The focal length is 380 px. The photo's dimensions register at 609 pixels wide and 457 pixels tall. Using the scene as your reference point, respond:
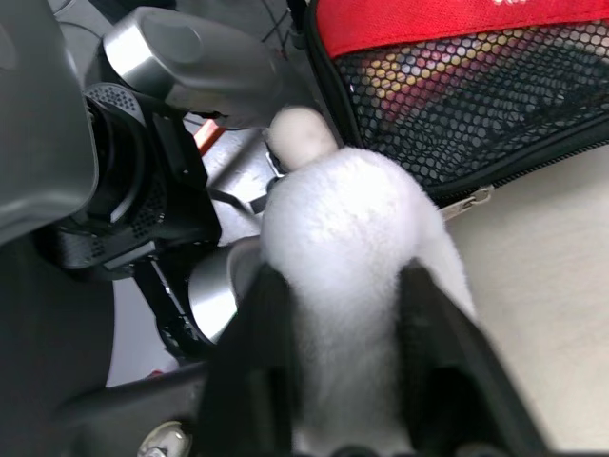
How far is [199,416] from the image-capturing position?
60 mm

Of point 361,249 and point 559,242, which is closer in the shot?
point 361,249

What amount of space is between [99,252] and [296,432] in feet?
0.68

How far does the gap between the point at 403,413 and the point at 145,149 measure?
0.23 meters

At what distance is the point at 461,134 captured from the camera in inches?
6.87

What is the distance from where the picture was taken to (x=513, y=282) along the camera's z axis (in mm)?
179

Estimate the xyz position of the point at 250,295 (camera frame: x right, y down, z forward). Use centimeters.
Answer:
(-1.0, 1.3, 7.4)

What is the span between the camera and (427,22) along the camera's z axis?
17.9 centimetres

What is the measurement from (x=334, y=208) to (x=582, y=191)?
15.9 cm

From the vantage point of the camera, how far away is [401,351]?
2.92 inches

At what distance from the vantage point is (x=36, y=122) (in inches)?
5.20

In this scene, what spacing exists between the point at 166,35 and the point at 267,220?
27.2 centimetres

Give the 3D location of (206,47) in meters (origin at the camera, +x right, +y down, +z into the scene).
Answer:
(-0.079, -0.154, 0.317)

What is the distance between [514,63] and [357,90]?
73 mm

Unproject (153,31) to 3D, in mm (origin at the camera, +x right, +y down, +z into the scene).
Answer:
(-110, -149, 281)

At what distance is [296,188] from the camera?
0.270 ft

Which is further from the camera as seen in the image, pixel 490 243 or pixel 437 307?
pixel 490 243

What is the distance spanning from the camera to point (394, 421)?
0.07m

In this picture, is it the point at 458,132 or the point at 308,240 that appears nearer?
the point at 308,240

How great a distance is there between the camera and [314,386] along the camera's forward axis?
0.241ft

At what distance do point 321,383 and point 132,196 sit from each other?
0.19 m
